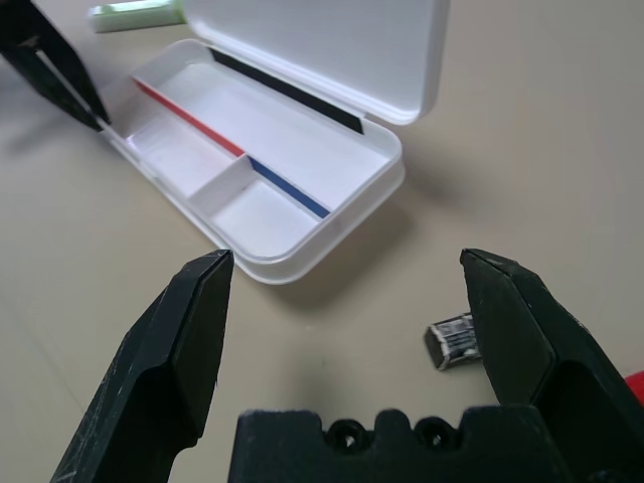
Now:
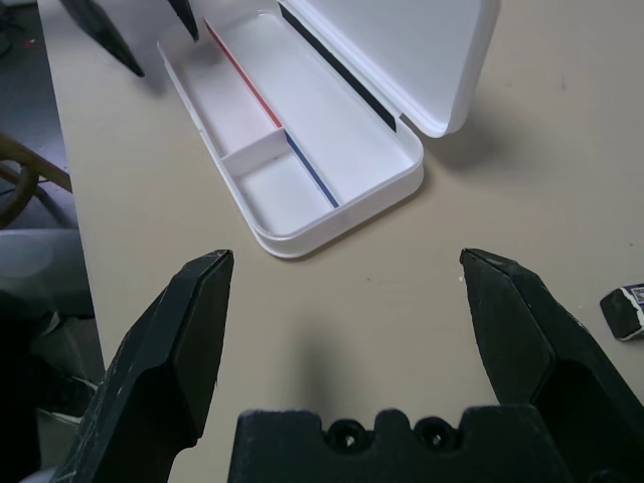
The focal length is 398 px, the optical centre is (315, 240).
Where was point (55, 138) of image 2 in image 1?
out of view
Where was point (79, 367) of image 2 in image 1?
out of view
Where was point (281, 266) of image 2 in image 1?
hidden
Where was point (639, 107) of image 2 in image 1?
[443, 175]
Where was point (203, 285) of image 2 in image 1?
on the gripper
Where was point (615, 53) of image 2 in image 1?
[427, 131]
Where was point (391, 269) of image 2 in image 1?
[238, 329]
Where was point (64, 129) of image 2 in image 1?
out of view
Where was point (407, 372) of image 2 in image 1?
hidden
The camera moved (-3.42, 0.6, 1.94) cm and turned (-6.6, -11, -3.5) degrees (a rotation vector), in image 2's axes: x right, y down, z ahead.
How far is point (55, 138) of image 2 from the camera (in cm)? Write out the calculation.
Match in image 1: out of view, so can't triangulate
Depth ≈ 144.4 cm
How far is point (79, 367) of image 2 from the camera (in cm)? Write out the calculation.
Match in image 1: out of view, so can't triangulate
Depth ≈ 85.4 cm
